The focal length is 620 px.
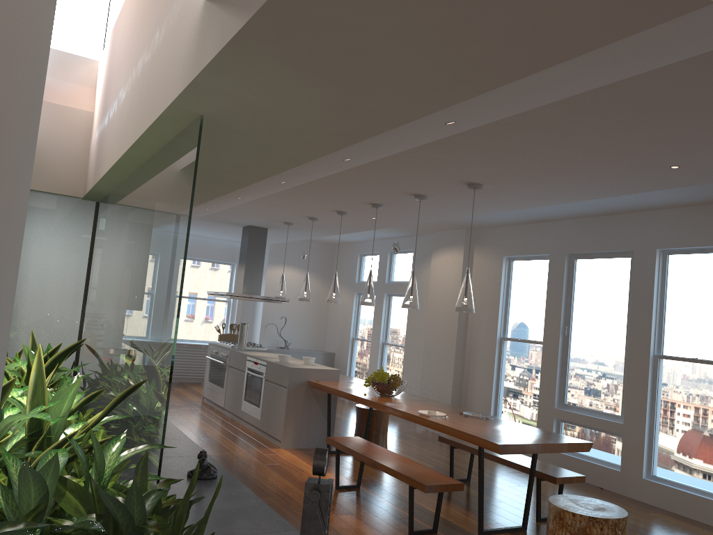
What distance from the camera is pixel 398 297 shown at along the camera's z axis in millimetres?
9732

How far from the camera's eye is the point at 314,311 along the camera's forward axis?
11337 millimetres

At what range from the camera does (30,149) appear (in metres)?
1.86

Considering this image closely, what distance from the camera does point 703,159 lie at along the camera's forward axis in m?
3.57

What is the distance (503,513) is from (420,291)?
4.46m

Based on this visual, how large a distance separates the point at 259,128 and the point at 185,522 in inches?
68.6

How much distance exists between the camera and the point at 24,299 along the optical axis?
559 centimetres

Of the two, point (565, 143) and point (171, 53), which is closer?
point (171, 53)

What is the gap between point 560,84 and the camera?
7.82 feet

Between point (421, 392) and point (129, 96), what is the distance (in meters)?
5.89

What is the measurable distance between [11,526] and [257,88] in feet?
5.50

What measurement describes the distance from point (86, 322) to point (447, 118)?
13.5 ft

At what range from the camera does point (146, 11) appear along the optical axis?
367cm

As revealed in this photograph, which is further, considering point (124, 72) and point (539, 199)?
point (539, 199)

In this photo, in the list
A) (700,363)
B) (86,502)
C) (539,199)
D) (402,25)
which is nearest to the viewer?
(402,25)

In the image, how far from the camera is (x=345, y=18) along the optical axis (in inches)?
69.4

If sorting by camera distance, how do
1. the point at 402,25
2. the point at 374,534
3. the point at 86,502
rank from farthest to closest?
1. the point at 374,534
2. the point at 86,502
3. the point at 402,25

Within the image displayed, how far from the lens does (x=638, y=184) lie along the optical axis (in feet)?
14.0

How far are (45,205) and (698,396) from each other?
6103 millimetres

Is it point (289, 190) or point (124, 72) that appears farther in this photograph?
point (289, 190)

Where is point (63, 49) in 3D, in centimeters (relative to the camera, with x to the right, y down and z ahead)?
(-332, -246, 698)

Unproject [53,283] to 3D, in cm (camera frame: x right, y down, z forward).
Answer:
(-281, 15, 571)

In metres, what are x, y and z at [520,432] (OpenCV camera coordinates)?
(1.20, 1.20, 4.50)
